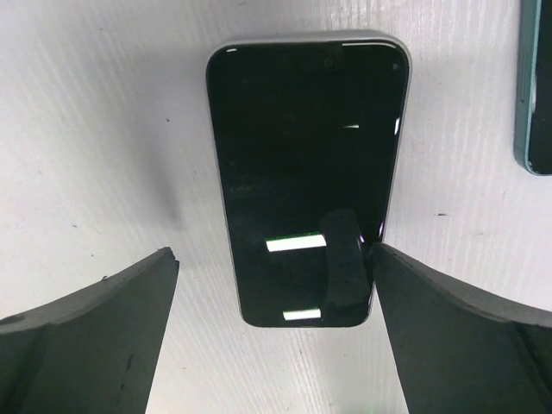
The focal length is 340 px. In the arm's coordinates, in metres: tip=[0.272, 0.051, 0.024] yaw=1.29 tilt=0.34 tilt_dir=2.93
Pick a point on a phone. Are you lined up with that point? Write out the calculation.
Phone: pixel (307, 108)
Where the gripper would land: (274, 239)
Offset right in the picture ≈ 0.013 m
Offset up in the picture ≈ 0.061 m
Picture right, in the arm's axes = (cos(yaw), sin(yaw)) = (cos(1.29), sin(1.29)) = (0.277, 0.961)
Picture up, in the arm's axes = (-sin(yaw), cos(yaw)) = (-0.961, 0.277)
Move = offset right × picture right + offset up × picture up = 0.013 × (0.277, 0.961) + 0.061 × (-0.961, 0.277) = (-0.055, 0.029) m
Goal = tip + move = (0.272, 0.051) + (-0.055, 0.029) = (0.217, 0.080) m
Length of the move = √((-0.055)² + 0.029²) = 0.062 m
Lined up (within 0.02 m)? 0.062 ≥ 0.02, so no
